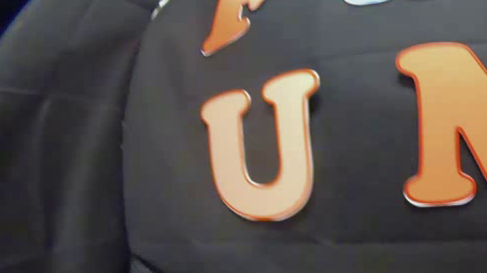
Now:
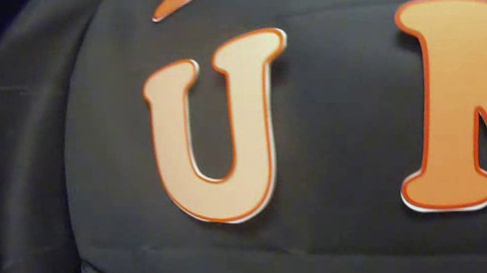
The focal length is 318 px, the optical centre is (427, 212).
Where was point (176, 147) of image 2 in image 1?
[230, 160]
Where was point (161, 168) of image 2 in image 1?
[216, 176]
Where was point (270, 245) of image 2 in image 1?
[305, 237]
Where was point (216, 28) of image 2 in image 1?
[258, 64]
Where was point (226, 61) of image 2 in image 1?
[273, 94]
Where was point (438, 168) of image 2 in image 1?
[430, 173]
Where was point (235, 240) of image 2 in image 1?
[275, 234]
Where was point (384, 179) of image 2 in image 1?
[393, 182]
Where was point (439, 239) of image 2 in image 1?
[436, 229]
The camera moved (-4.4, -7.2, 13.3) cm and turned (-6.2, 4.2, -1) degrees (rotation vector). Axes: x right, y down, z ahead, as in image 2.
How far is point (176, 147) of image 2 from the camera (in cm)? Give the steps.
Match in image 1: (230, 160)
Lens distortion: too large to triangulate
Depth by eye ≈ 39.4 cm
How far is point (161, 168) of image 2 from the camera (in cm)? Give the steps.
Match in image 1: (216, 176)
Lens distortion: too large to triangulate
Depth by eye ≈ 40.3 cm
